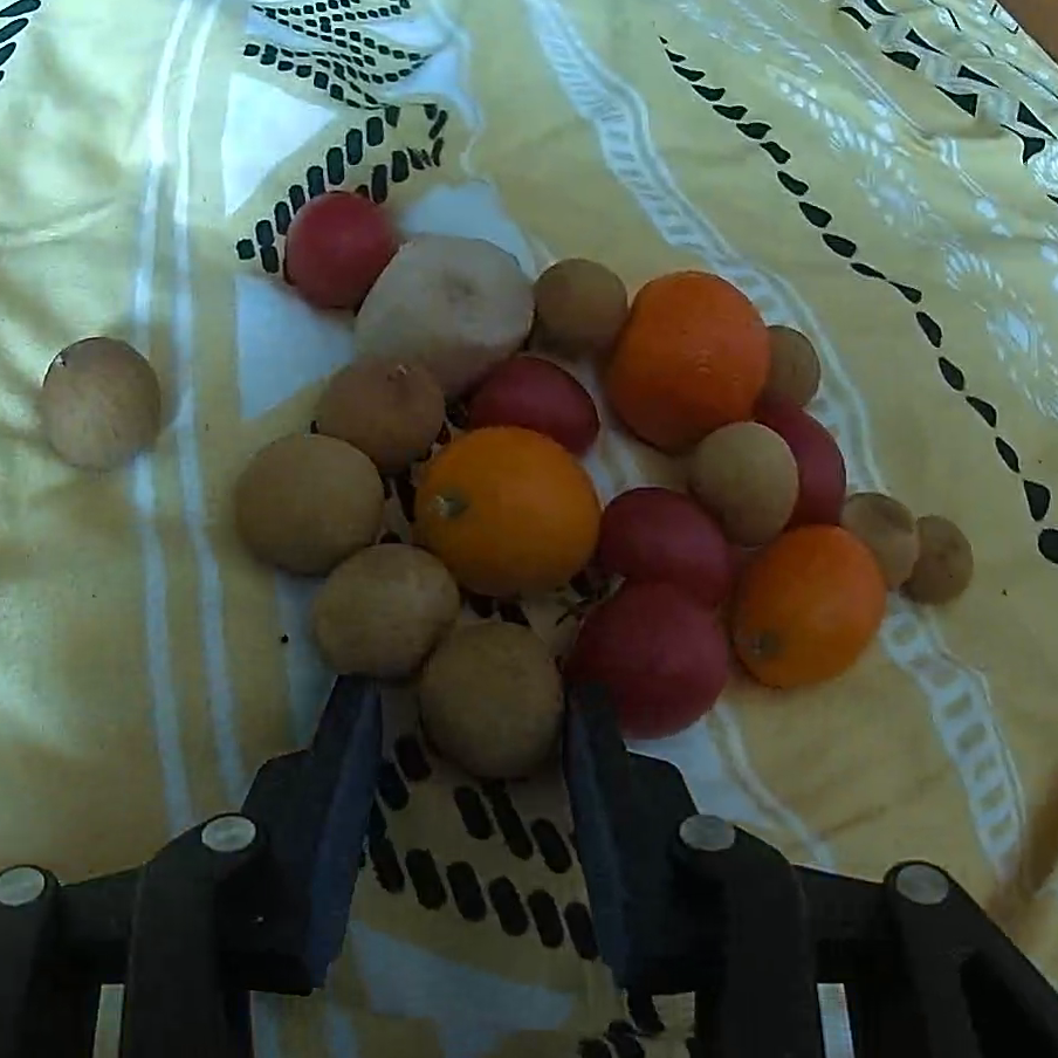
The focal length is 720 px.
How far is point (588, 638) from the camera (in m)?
0.122
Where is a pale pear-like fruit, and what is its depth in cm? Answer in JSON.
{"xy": [442, 313], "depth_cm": 14.4}
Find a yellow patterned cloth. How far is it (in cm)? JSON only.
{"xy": [12, 322], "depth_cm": 12.5}
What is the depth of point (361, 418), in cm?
13.4
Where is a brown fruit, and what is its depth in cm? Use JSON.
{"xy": [490, 696], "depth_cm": 10.9}
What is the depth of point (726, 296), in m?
0.150
